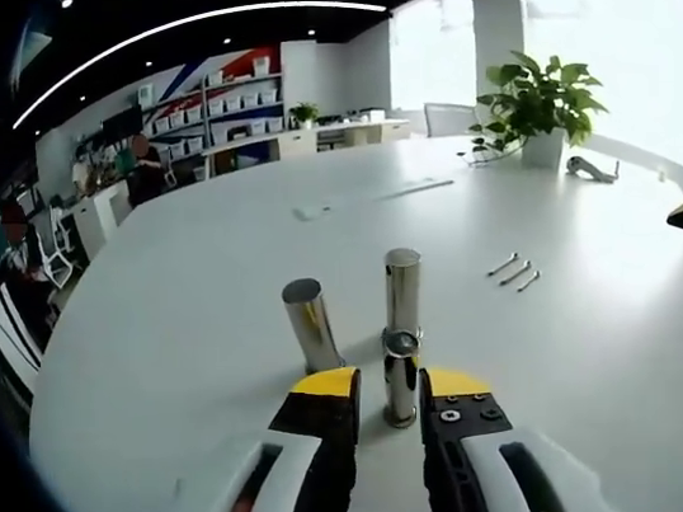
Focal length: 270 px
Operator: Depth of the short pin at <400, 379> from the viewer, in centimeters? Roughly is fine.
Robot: Close to 10 cm.
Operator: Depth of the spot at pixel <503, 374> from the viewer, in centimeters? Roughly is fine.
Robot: Close to 13 cm.
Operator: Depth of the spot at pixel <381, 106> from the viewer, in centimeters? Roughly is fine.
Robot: Close to 421 cm.
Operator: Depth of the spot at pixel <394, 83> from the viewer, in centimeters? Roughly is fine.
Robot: Close to 372 cm.
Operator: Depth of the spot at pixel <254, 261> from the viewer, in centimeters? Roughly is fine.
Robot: Close to 29 cm.
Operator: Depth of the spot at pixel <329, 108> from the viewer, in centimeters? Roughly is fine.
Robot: Close to 497 cm.
